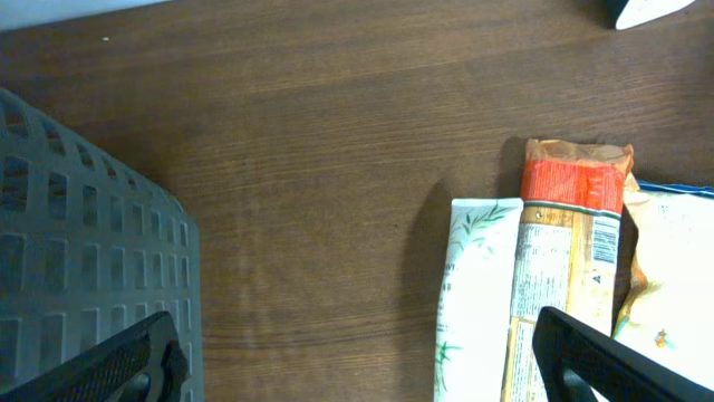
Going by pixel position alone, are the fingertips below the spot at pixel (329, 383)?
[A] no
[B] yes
[A]
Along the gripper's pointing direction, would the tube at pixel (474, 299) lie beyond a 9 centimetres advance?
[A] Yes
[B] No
[A]
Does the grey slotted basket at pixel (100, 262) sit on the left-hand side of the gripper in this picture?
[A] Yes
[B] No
[A]
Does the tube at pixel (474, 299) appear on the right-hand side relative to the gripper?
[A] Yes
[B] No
[A]
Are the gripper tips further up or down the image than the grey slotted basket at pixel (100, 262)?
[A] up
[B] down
[B]
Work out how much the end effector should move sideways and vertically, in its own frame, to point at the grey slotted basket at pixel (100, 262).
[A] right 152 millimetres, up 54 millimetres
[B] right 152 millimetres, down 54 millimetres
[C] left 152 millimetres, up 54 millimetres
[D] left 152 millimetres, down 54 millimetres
[D]
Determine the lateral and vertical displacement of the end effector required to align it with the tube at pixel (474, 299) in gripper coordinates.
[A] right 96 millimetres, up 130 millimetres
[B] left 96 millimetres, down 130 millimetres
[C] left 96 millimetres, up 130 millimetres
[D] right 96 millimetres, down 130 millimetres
[D]
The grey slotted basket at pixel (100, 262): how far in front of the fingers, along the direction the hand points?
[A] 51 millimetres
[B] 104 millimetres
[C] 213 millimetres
[B]
